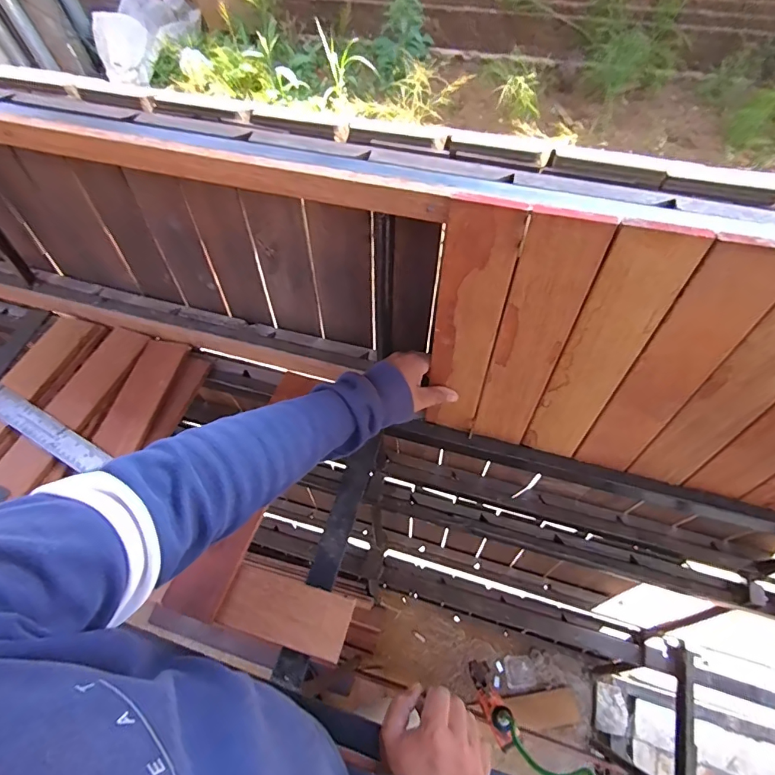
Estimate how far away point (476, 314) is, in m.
0.488
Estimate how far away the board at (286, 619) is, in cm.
50.9
